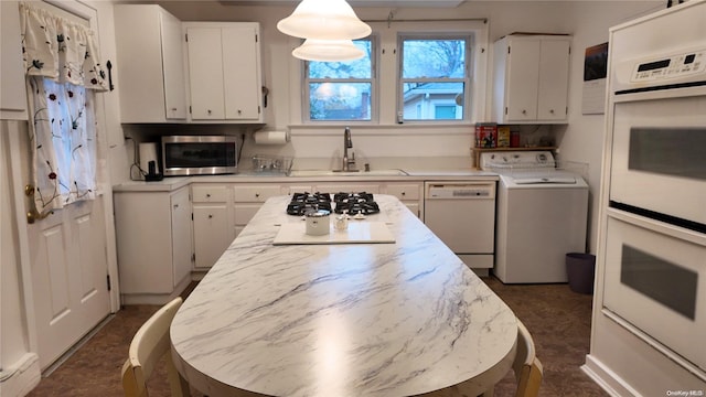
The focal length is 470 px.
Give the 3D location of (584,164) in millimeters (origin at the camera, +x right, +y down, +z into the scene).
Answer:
(1987, -289, 4027)

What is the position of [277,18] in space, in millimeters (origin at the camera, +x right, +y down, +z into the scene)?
(-698, -1667, 4328)

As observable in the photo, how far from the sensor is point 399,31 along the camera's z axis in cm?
443

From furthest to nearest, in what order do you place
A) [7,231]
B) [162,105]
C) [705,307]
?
[162,105] > [7,231] > [705,307]

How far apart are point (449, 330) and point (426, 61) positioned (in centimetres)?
393

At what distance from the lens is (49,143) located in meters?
2.44

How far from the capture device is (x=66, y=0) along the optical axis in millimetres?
2717

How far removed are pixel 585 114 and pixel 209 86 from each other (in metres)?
3.24

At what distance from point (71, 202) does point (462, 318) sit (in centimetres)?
244

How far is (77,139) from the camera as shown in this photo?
9.05ft

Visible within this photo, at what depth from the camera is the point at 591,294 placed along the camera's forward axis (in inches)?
145

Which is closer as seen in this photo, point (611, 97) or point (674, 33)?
point (674, 33)

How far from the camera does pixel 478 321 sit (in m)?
1.09

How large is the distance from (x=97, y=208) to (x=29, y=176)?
79 centimetres

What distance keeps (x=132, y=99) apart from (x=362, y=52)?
80.9 inches

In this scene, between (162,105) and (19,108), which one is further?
(162,105)

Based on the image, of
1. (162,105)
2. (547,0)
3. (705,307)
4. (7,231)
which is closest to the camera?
(705,307)

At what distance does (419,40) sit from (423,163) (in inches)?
47.2

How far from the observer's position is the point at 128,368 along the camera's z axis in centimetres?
99

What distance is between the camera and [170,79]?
3686 mm

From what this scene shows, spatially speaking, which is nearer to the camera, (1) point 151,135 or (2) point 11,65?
(2) point 11,65

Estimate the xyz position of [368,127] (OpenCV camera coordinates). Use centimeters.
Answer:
(16, -69, 454)

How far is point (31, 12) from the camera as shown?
7.55ft
